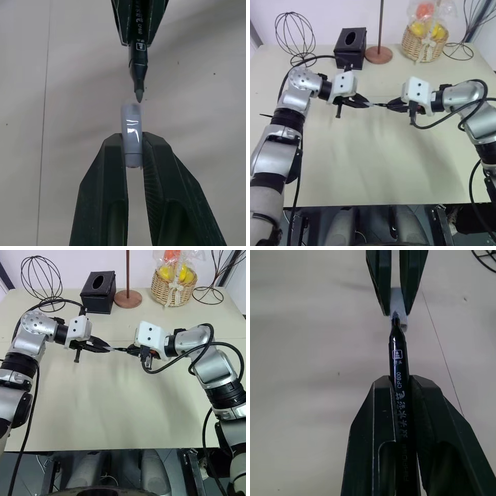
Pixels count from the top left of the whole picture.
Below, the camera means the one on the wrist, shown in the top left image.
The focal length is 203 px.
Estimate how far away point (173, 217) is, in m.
0.061
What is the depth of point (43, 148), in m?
0.243
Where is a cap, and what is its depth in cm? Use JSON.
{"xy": [132, 130], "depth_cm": 9.4}
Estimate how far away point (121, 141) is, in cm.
8.9
